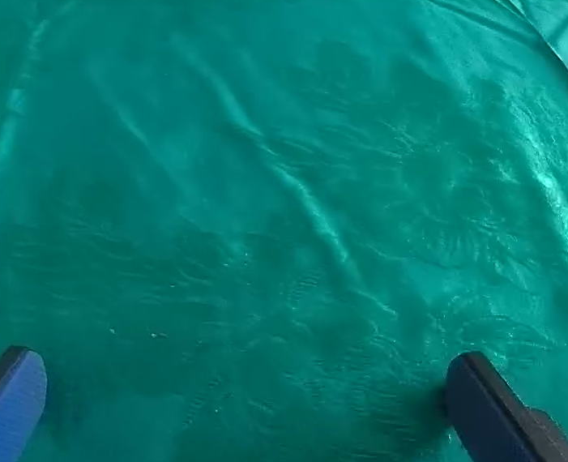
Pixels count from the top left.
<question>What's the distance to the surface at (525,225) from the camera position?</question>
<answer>~141 mm</answer>
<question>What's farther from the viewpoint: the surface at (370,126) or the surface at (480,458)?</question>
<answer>The surface at (370,126)</answer>
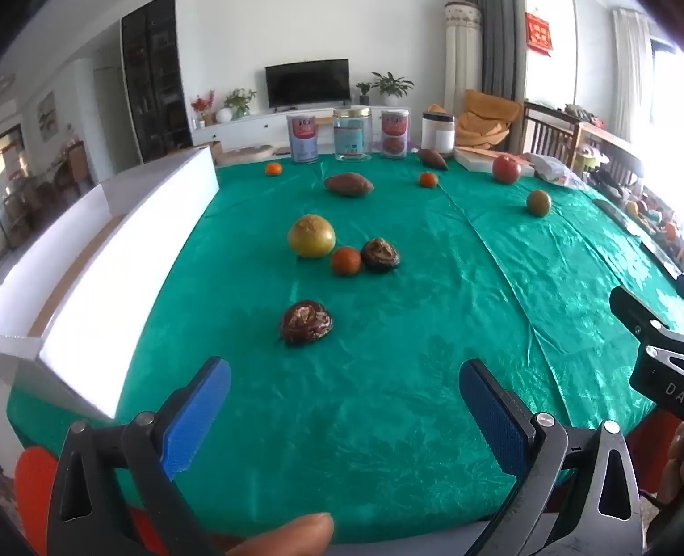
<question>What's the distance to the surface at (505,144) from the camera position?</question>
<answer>~2014 mm</answer>
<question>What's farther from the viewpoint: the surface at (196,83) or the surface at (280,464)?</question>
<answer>The surface at (196,83)</answer>
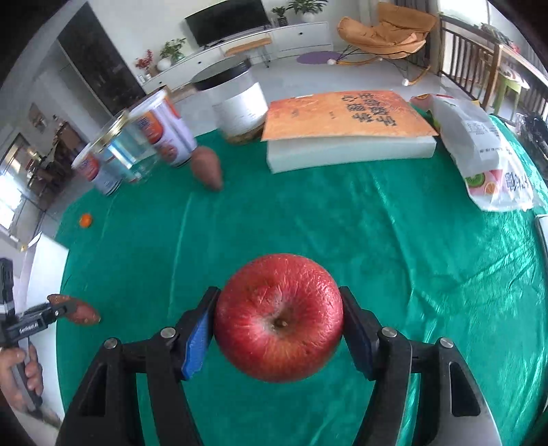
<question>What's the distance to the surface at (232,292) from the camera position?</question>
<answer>~86 mm</answer>
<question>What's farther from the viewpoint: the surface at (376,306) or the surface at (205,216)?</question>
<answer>The surface at (205,216)</answer>
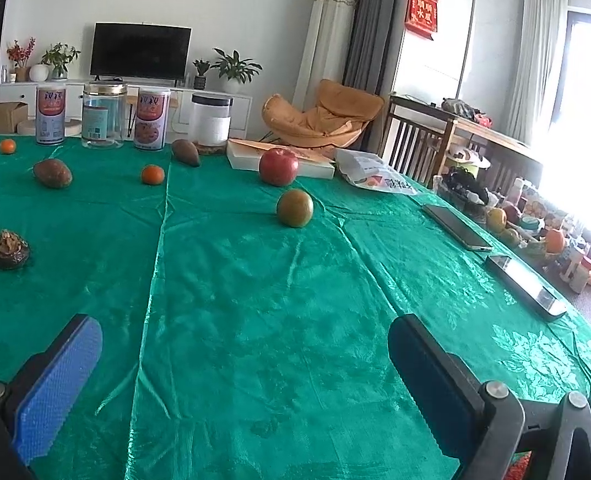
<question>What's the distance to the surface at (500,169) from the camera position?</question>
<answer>~2710 mm</answer>
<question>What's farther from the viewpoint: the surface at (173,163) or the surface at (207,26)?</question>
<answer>The surface at (207,26)</answer>
